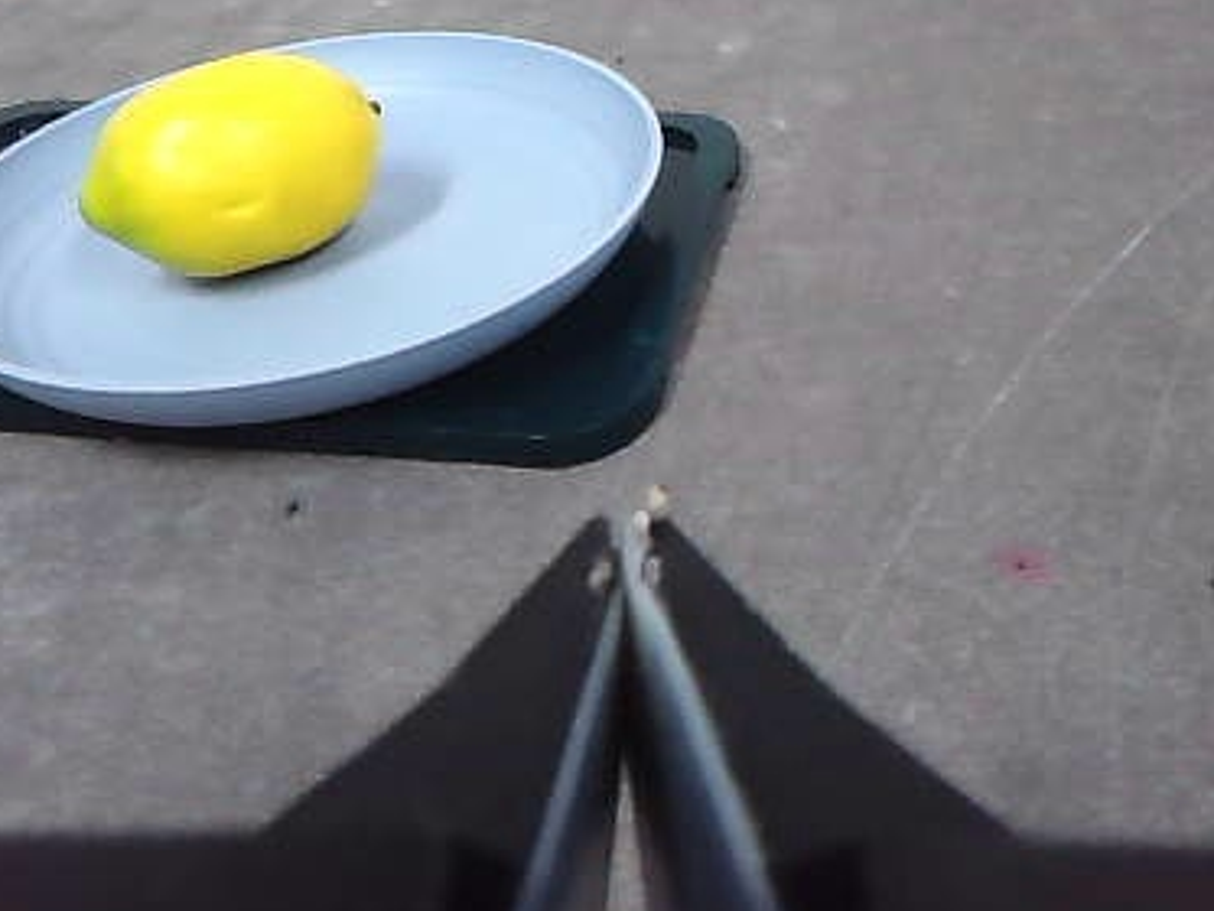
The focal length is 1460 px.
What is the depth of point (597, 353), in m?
0.356
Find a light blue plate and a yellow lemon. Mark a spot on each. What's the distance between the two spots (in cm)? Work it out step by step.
Light blue plate: at (519, 161), depth ≈ 43.1 cm
Yellow lemon: at (235, 164), depth ≈ 36.3 cm
Offset across the image ≈ 6.5 cm
Depth offset = 43.1 − 36.3 = 6.8 cm
Distance = √(offset across the image² + depth offset²) = √(6.5² + 6.8²) = 9.4 cm
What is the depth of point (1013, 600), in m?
0.284
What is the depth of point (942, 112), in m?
0.456
